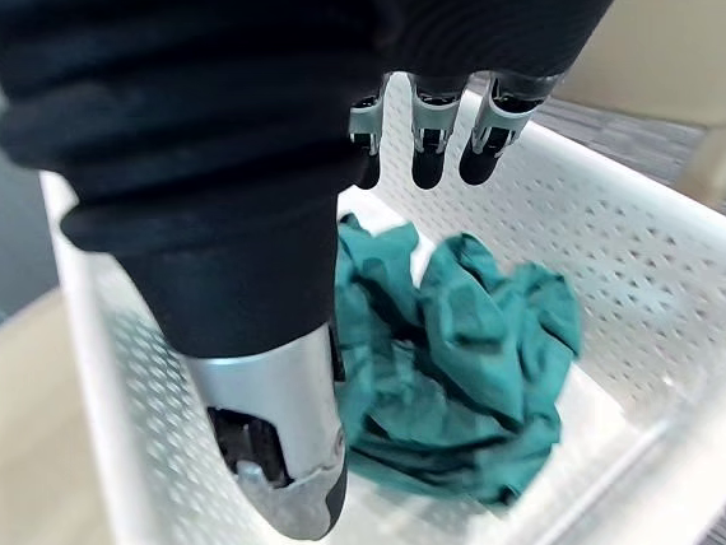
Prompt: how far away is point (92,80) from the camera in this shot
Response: About 3.9 centimeters.

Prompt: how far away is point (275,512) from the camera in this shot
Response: About 7.9 centimeters.

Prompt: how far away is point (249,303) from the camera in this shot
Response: About 5.6 centimeters.

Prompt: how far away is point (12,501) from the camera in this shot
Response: About 27.0 centimeters.

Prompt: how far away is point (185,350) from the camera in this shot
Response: About 6.1 centimeters.

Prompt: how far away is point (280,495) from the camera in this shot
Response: About 7.6 centimeters.

